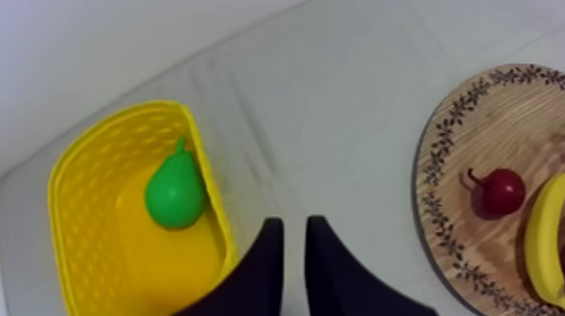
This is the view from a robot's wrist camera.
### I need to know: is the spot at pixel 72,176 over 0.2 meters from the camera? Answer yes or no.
yes

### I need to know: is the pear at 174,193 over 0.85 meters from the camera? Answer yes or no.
no

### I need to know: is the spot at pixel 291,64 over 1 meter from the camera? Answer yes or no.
no

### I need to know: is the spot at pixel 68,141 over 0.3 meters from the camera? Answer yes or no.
yes

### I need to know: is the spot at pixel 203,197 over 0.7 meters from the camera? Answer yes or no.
no

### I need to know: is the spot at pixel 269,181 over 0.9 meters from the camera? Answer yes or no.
no

